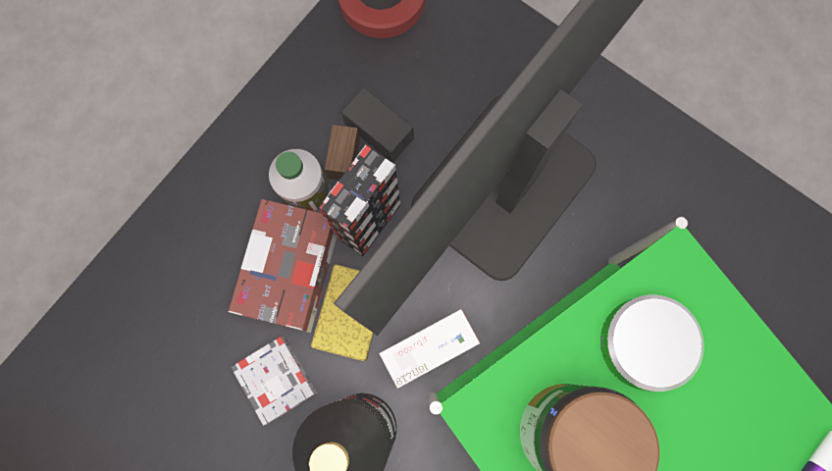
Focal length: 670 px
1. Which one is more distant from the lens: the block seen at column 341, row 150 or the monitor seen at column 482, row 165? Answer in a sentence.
The block is further.
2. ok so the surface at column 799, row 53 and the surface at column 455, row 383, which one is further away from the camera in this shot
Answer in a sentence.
My answer is the surface at column 799, row 53.
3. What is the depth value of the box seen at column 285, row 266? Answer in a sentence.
I'd say 0.823 m.
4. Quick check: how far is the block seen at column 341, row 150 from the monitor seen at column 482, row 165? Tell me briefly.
roughly 0.389 m
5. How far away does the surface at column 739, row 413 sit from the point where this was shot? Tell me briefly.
Looks like 0.613 m.
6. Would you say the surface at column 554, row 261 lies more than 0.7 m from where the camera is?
Yes.
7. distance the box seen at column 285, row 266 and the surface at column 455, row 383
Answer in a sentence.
That's roughly 0.259 m.
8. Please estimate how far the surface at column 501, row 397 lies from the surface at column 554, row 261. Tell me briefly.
Straight line: 0.309 m.
